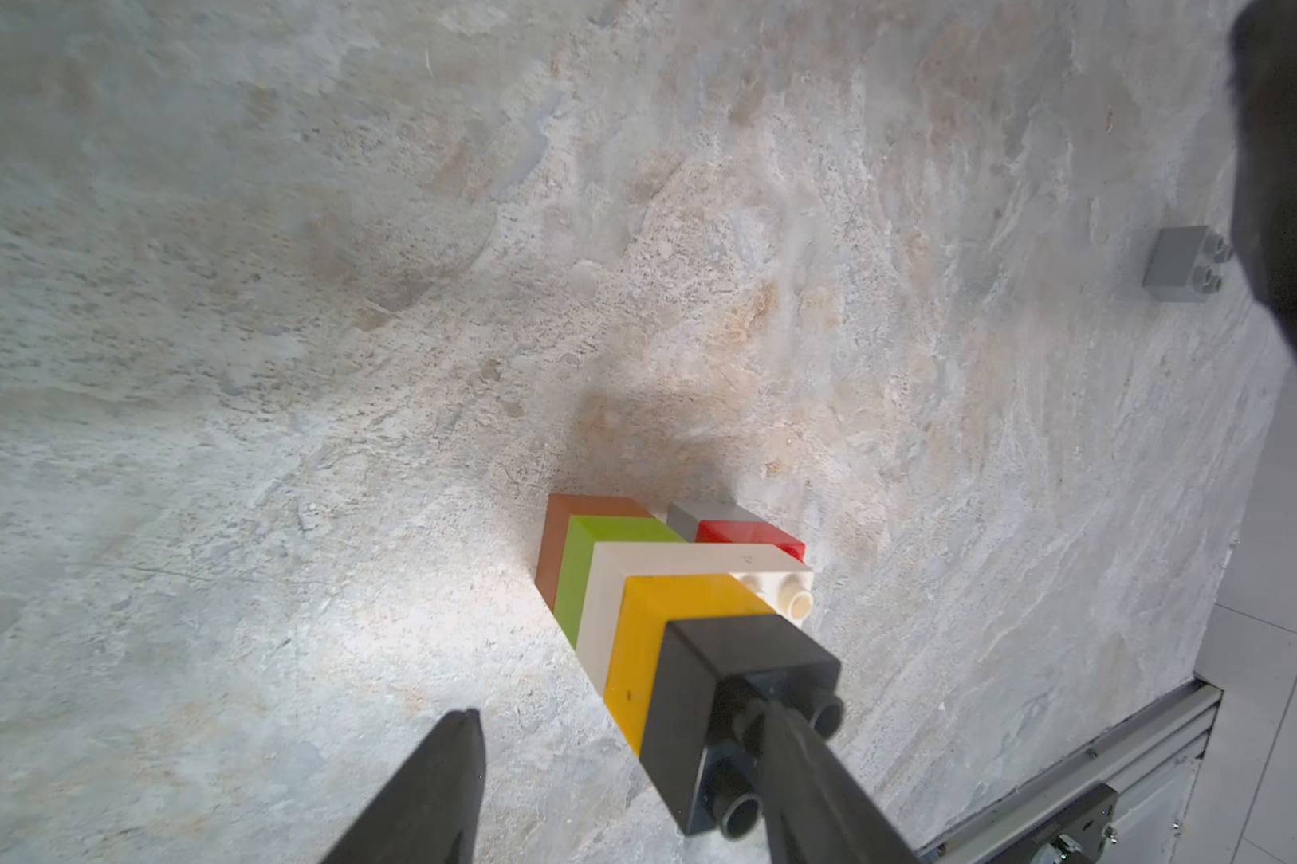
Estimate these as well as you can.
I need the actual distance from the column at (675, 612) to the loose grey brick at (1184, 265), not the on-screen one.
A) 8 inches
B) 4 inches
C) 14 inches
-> C
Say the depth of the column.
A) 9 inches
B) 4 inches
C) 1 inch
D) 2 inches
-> B
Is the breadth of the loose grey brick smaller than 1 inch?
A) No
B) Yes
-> A
